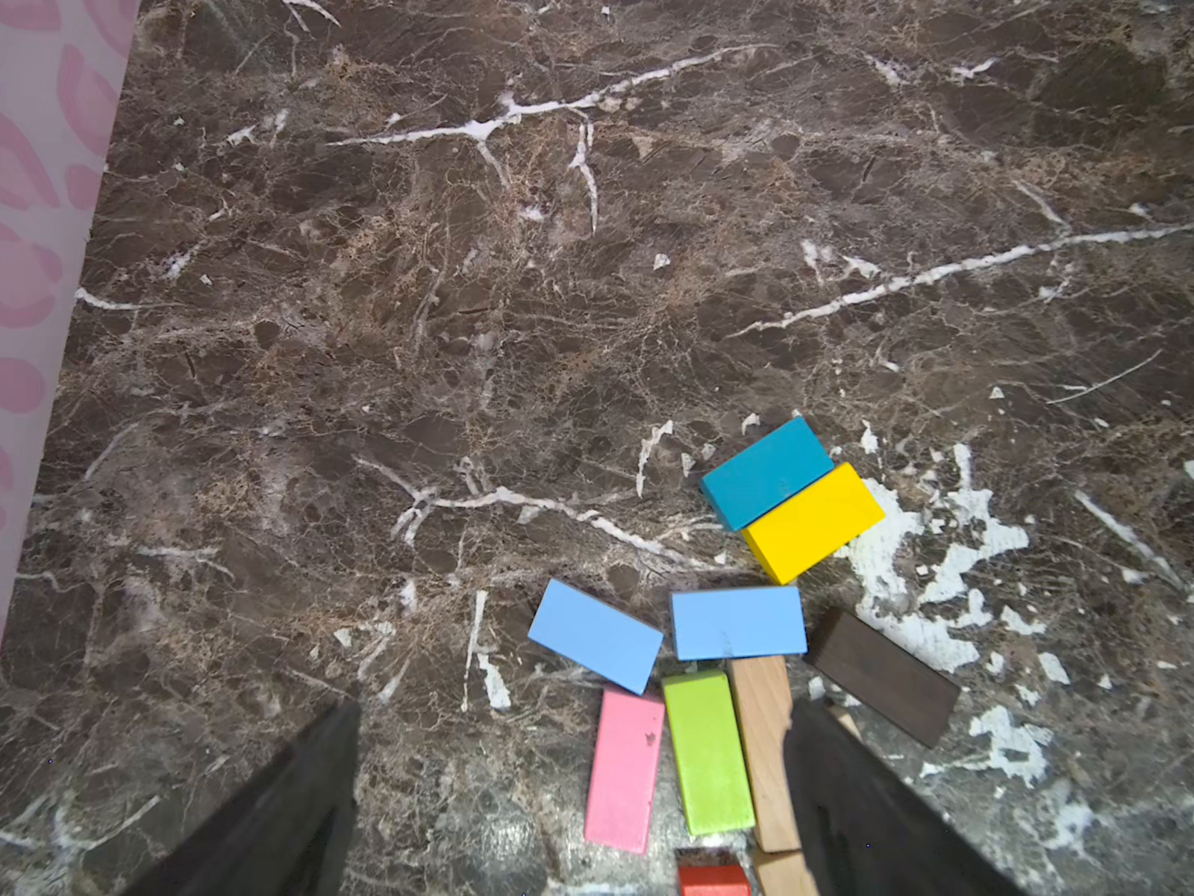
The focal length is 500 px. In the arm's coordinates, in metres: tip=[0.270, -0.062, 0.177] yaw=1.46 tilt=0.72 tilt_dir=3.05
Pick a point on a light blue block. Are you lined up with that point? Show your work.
Light blue block: pixel (579, 626)
Spot straight below the gripper: (578, 641)
Offset right in the picture ≈ 0.001 m
Offset up in the picture ≈ 0.006 m
Picture right, in the arm's axes = (cos(yaw), sin(yaw)) = (cos(1.46), sin(1.46)) = (0.111, 0.994)
Picture up, in the arm's axes = (-sin(yaw), cos(yaw)) = (-0.994, 0.111)
Move = offset right × picture right + offset up × picture up = 0.001 × (0.111, 0.994) + 0.006 × (-0.994, 0.111) = (-0.006, 0.002) m
New position = tip + move = (0.270, -0.062) + (-0.006, 0.002) = (0.264, -0.060) m
Length of the move = √((-0.006)² + 0.002²) = 0.006 m
Lined up (within 0.02 m)? 0.006 < 0.02, so yes
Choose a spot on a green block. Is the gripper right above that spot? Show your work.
Green block: pixel (698, 695)
Spot straight below the gripper: (578, 641)
Offset right in the picture ≈ 0.056 m
Offset up in the picture ≈ -0.023 m
Picture right, in the arm's axes = (cos(yaw), sin(yaw)) = (cos(1.46), sin(1.46)) = (0.111, 0.994)
Picture up, in the arm's axes = (-sin(yaw), cos(yaw)) = (-0.994, 0.111)
Move = offset right × picture right + offset up × picture up = 0.056 × (0.111, 0.994) + (-0.023) × (-0.994, 0.111) = (0.029, 0.053) m
New position = tip + move = (0.270, -0.062) + (0.029, 0.053) = (0.299, -0.009) m
Length of the move = √(0.029² + 0.053²) = 0.060 m
Lined up (within 0.02 m)? 0.060 ≥ 0.02, so no
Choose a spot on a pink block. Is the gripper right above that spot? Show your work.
Pink block: pixel (628, 735)
Spot straight below the gripper: (578, 641)
Offset right in the picture ≈ 0.023 m
Offset up in the picture ≈ -0.039 m
Picture right, in the arm's axes = (cos(yaw), sin(yaw)) = (cos(1.46), sin(1.46)) = (0.111, 0.994)
Picture up, in the arm's axes = (-sin(yaw), cos(yaw)) = (-0.994, 0.111)
Move = offset right × picture right + offset up × picture up = 0.023 × (0.111, 0.994) + (-0.039) × (-0.994, 0.111) = (0.041, 0.019) m
New position = tip + move = (0.270, -0.062) + (0.041, 0.019) = (0.311, -0.043) m
Length of the move = √(0.041² + 0.019²) = 0.045 m
Lined up (within 0.02 m)? 0.045 ≥ 0.02, so no
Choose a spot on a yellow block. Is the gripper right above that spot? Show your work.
Yellow block: pixel (833, 511)
Spot straight below the gripper: (578, 641)
Offset right in the picture ≈ 0.126 m
Offset up in the picture ≈ 0.056 m
Picture right, in the arm's axes = (cos(yaw), sin(yaw)) = (cos(1.46), sin(1.46)) = (0.111, 0.994)
Picture up, in the arm's axes = (-sin(yaw), cos(yaw)) = (-0.994, 0.111)
Move = offset right × picture right + offset up × picture up = 0.126 × (0.111, 0.994) + 0.056 × (-0.994, 0.111) = (-0.042, 0.131) m
New position = tip + move = (0.270, -0.062) + (-0.042, 0.131) = (0.228, 0.069) m
Length of the move = √((-0.042)² + 0.131²) = 0.138 m
Lined up (within 0.02 m)? 0.138 ≥ 0.02, so no
